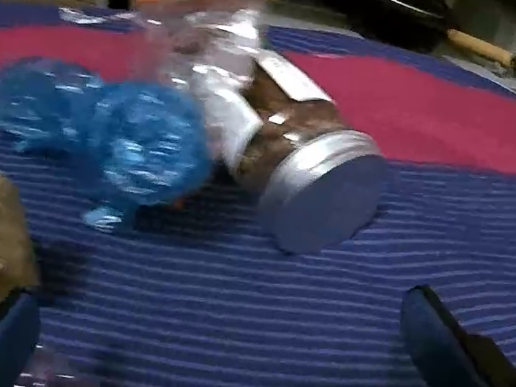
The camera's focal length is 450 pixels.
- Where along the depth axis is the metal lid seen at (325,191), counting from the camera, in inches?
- 6.4 in, roughly.
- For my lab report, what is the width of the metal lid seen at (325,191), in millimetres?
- Probably around 52 mm.
